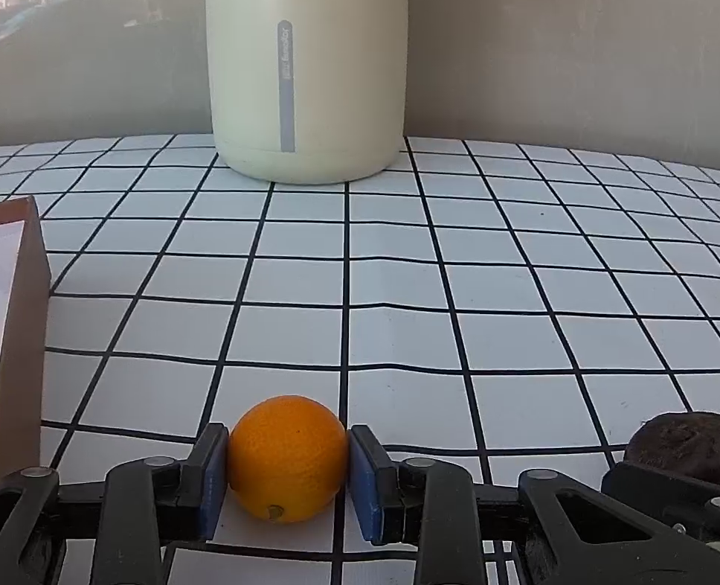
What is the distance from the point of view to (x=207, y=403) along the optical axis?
7.28 inches

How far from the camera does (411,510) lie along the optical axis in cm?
9.8

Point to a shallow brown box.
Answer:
(18, 327)

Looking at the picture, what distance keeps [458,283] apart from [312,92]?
13.8 centimetres

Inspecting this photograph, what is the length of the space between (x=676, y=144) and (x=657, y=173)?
0.270ft

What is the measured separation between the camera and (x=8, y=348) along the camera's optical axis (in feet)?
0.454

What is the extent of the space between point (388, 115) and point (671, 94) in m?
0.290

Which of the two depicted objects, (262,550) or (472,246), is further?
(472,246)

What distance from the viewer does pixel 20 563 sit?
2.28 inches

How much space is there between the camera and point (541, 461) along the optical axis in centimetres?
17.0

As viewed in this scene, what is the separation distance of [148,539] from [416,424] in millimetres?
123

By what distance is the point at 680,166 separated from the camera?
0.432m

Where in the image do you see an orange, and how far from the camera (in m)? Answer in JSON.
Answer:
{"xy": [288, 458], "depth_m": 0.127}

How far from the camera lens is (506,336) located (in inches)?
8.85

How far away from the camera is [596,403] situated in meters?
0.194

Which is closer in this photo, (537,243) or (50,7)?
(537,243)

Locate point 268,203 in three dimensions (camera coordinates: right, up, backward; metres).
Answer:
(-0.053, 0.052, -0.317)

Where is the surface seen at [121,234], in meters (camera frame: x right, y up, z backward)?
(-0.129, 0.032, -0.282)

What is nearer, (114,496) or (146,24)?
(114,496)

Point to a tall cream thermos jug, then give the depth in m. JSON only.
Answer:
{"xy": [309, 29], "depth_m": 0.284}
